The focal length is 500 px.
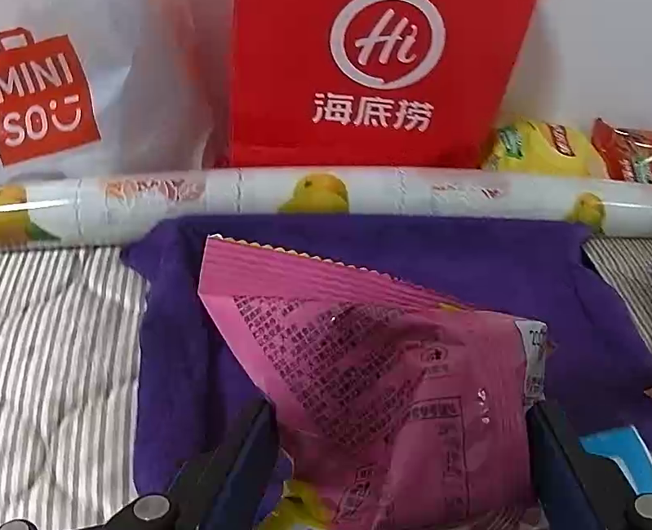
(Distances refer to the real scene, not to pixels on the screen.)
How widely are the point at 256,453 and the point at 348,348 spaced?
2.9 centimetres

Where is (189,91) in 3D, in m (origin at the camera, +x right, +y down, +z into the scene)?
(-0.112, -0.137, 0.374)

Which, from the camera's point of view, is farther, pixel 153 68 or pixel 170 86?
pixel 170 86

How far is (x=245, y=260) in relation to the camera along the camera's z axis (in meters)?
0.105

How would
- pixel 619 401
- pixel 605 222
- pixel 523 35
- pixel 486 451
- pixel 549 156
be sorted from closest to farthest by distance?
1. pixel 486 451
2. pixel 619 401
3. pixel 523 35
4. pixel 605 222
5. pixel 549 156

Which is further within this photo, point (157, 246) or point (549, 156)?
point (549, 156)

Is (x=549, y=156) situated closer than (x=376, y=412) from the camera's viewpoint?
No

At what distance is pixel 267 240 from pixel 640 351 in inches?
11.35

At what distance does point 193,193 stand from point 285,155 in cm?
9.6

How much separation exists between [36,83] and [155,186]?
12.2cm

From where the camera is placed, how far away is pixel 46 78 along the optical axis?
29.6 centimetres

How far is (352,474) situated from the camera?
9.9 centimetres

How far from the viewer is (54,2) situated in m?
0.254

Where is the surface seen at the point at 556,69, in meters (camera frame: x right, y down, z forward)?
(0.254, -0.226, 0.495)

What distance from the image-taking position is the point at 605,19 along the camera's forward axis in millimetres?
448

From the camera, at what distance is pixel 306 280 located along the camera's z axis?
105mm

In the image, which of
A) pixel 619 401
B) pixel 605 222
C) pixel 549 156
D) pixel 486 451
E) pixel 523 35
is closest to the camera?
pixel 486 451

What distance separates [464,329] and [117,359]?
0.891 feet

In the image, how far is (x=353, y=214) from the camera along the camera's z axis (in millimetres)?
375

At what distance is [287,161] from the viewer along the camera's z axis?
1.364ft

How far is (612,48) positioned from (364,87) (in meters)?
0.336

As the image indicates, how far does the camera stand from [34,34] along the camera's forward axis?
26.7 cm

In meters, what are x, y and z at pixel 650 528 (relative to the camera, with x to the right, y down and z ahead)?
(0.048, 0.041, 0.057)
